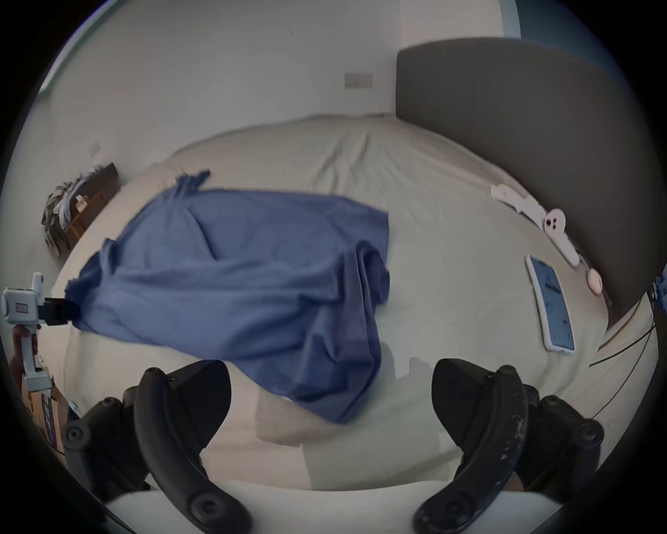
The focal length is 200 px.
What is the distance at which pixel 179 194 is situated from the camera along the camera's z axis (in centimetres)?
39.7

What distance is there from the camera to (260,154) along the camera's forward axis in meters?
0.53

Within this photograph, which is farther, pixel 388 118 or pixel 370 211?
pixel 388 118

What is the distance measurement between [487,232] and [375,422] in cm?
30.5

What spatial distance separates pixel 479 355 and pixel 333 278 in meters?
0.16

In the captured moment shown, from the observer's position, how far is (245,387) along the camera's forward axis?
0.14 metres

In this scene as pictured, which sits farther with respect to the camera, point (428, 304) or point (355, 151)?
point (355, 151)

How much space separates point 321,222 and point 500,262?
265 millimetres

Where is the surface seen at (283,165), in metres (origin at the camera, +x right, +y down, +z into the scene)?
(-0.124, -0.253, 0.437)

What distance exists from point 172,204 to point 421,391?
586 millimetres

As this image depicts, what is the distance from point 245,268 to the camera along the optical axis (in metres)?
0.22

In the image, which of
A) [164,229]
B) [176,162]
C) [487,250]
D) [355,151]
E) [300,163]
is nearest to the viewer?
[487,250]

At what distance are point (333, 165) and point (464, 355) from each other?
432 millimetres

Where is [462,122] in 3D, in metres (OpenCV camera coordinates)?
(0.490, -0.553, 0.510)

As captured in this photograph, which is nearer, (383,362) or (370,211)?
(383,362)

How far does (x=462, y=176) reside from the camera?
0.37 meters

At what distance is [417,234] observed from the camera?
25.0 centimetres

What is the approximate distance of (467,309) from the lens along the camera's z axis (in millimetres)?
175

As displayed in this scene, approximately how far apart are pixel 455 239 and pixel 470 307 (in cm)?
10.8

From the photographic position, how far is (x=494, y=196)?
1.030 feet

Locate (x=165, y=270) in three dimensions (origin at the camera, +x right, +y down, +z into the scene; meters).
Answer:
(-0.252, 0.004, 0.226)

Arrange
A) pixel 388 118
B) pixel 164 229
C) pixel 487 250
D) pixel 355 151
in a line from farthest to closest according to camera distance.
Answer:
pixel 388 118
pixel 355 151
pixel 164 229
pixel 487 250

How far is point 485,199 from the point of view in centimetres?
31.0
